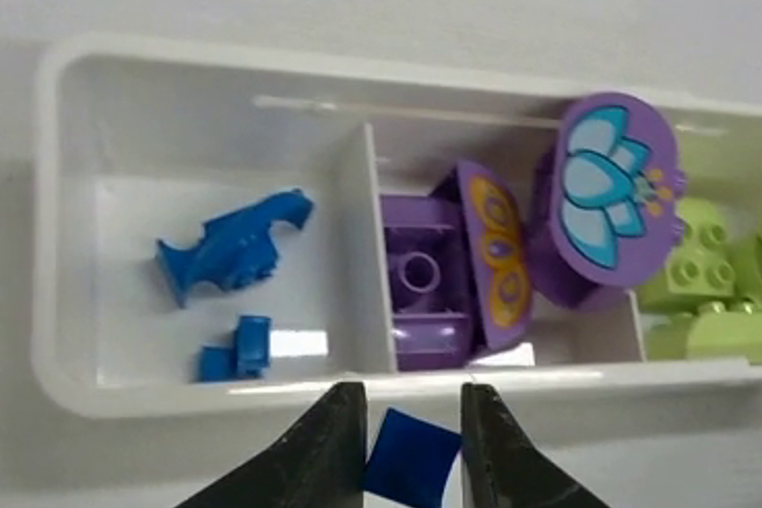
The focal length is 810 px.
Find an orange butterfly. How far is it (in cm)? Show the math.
Pixel: (494, 250)
Opposite edges: (490, 180), (514, 322)
Size in pixels = √((514 − 490)² + (322 − 180)²) = 144 px
Physical size ≈ 4.8 cm
Distance from the camera = focal length × physical size / size in pixels = 810 × 4.8 / 144 = 27.0 cm
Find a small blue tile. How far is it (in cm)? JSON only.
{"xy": [409, 461], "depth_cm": 13.5}
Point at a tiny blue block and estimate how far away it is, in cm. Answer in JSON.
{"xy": [236, 352], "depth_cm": 23.9}
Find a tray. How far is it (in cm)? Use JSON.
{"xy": [411, 71], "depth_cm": 23.7}
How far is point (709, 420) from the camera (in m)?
0.318
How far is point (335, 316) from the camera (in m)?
0.269
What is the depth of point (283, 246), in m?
0.269
